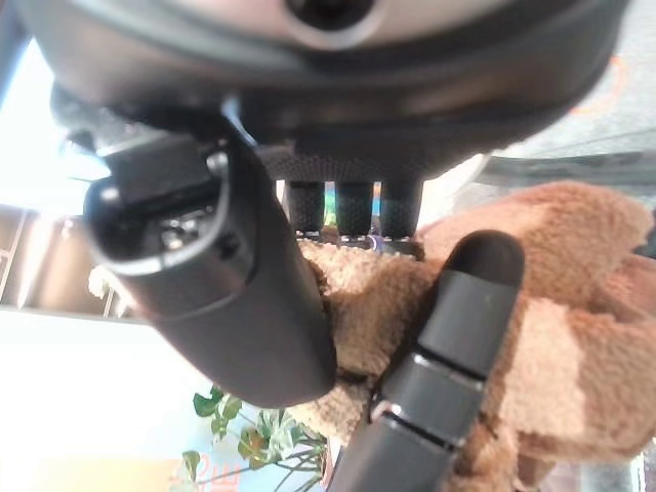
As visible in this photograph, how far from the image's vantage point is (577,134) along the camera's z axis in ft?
2.08

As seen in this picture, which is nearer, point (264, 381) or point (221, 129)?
point (221, 129)

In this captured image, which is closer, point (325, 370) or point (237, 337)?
point (237, 337)

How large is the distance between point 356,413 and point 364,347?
2.6 centimetres

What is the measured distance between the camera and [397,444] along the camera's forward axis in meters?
0.08

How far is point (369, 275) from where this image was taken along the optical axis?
0.10m

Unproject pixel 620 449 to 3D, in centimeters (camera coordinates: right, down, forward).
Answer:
(8.6, 5.7, 9.0)

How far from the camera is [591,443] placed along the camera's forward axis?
0.09 meters

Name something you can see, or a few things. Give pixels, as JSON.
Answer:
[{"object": "cloth", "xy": [573, 339]}]

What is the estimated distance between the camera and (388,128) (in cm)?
6.0

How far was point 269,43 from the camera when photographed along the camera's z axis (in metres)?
0.04

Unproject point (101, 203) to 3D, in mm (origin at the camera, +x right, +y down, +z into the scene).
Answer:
(-39, -9, 54)

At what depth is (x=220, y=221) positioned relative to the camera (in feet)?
0.18

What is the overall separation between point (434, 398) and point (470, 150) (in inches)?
2.50

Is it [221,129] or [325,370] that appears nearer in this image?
[221,129]

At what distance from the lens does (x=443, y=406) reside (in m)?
0.08

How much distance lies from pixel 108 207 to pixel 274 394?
66mm

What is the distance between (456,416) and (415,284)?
1.47 inches
